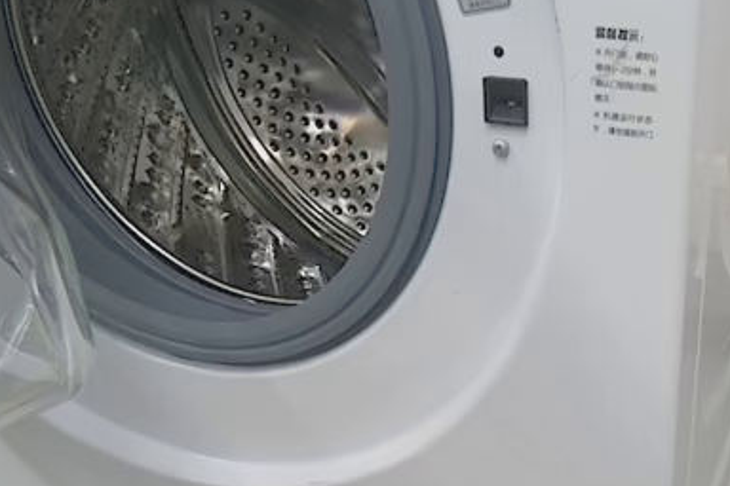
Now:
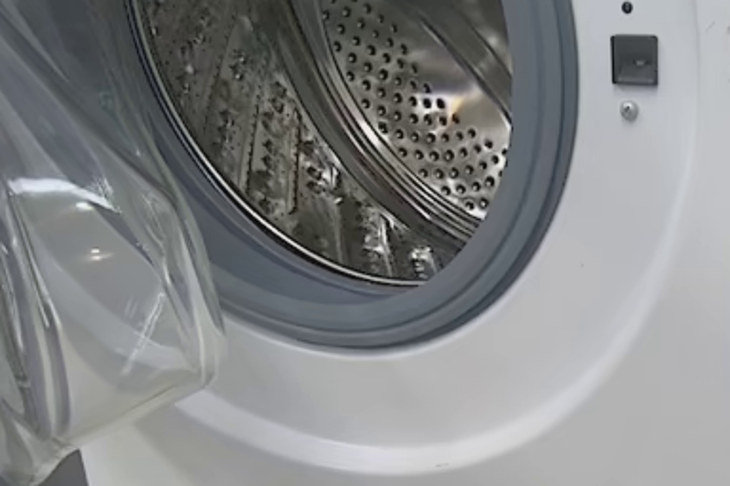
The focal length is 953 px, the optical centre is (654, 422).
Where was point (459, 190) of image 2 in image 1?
[350, 210]
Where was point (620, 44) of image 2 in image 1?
[492, 85]
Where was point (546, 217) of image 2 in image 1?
[421, 245]
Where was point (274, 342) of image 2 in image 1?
[146, 356]
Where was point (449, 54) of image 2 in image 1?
[342, 76]
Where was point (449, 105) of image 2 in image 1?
[342, 126]
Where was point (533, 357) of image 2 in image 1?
[407, 379]
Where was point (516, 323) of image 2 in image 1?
[391, 345]
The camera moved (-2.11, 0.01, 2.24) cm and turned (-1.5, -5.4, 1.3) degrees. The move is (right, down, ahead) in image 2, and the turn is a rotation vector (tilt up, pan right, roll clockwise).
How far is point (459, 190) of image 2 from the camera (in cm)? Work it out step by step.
Match in image 1: (350, 210)
Lens distortion: small
With the camera's turn undone = (350, 210) rotated by (1.5, 5.4, -1.3) degrees = (440, 195)
Shift in x = 440 - 459 = -19 px
Pixels from centre = 440 - 654 = -214 px
Depth = (focal length · move right - pixels from centre · move ahead) / shift = (953 · (-2.11) - (-214) · 2.24) / (-19) = (-2010.83 - (-479.36)) / (-19) = -1531.47 / (-19) = 80.6 cm
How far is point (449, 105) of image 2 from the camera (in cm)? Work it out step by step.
Match in image 1: (342, 126)
Lens distortion: small
With the camera's turn undone = (342, 126) rotated by (1.5, 5.4, -1.3) degrees = (430, 113)
Shift in x = 430 - 449 = -19 px
Pixels from centre = 430 - 654 = -224 px
Depth = (focal length · move right - pixels from centre · move ahead) / shift = (953 · (-2.11) - (-224) · 2.24) / (-19) = (-2010.83 - (-501.76)) / (-19) = -1509.07 / (-19) = 79.4 cm
